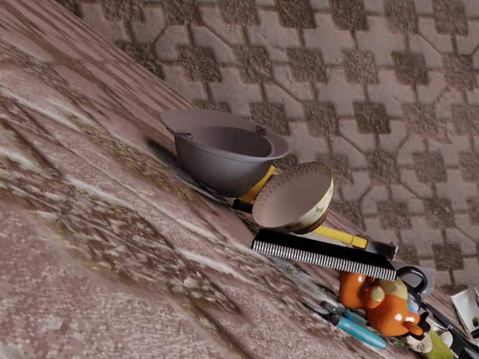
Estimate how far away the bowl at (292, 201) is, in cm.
93.4
